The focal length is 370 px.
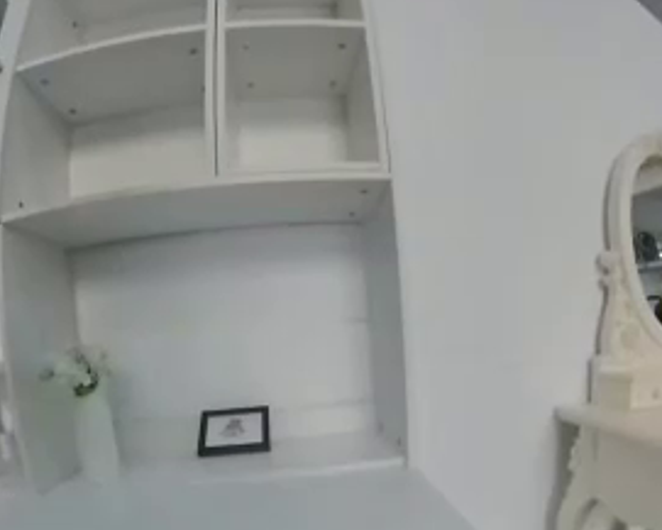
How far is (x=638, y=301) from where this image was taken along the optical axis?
2.971 ft

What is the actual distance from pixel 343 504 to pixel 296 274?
0.507 m

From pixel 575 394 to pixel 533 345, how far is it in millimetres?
219

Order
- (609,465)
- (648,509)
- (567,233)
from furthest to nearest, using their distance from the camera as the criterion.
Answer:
(567,233) > (609,465) > (648,509)

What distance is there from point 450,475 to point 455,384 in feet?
0.787

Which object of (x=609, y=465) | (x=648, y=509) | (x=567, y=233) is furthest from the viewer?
(x=567, y=233)

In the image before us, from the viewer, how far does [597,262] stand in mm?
967

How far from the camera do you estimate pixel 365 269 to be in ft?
2.779

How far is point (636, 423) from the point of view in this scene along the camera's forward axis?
2.133 ft

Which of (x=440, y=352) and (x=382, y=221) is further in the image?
(x=440, y=352)

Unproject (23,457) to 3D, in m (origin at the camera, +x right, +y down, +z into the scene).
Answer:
(-0.551, 0.299, 0.470)

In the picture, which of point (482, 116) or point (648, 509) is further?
point (482, 116)

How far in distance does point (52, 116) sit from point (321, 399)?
89.6cm

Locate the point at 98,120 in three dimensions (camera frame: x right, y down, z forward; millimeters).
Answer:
(-549, -376, 829)

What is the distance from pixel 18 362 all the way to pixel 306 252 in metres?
0.618

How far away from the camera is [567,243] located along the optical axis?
956 mm

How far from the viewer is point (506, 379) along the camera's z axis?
0.862 meters

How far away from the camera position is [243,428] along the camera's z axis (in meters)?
0.701

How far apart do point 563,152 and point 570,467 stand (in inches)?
35.45

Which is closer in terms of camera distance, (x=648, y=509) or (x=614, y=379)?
(x=648, y=509)

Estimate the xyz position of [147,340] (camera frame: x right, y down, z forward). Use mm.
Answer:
(-411, 152, 761)

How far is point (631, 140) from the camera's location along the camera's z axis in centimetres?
107.3

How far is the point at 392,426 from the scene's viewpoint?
654 mm
